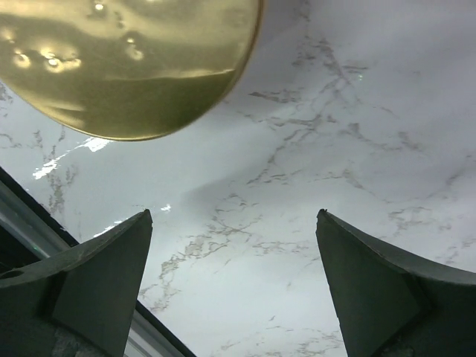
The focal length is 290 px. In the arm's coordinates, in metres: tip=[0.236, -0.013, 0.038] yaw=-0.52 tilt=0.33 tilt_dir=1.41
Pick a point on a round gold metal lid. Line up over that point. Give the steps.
Round gold metal lid: pixel (120, 70)
Going straight down, the gripper lands at: (239, 186)
Offset right in the picture ≈ -0.026 m
Offset up in the picture ≈ 0.080 m
Picture right, in the arm's axes = (cos(yaw), sin(yaw)) = (cos(-0.52), sin(-0.52)) = (0.868, -0.497)
Picture up, in the arm's axes = (-sin(yaw), cos(yaw)) = (0.497, 0.868)
Move = offset right × picture right + offset up × picture up = -0.026 × (0.868, -0.497) + 0.080 × (0.497, 0.868) = (0.017, 0.082) m
New position = tip + move = (0.236, -0.013) + (0.017, 0.082) = (0.253, 0.069) m
Distance to move = √(0.017² + 0.082²) = 0.084 m
Lined up before the move (within 0.02 m)? 0.084 ≥ 0.02, so no
